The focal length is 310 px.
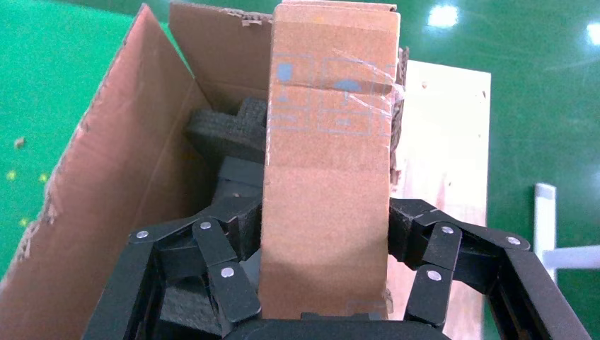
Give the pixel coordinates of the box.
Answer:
(329,163)

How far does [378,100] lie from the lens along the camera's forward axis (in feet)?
0.476

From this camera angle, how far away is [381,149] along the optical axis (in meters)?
0.145
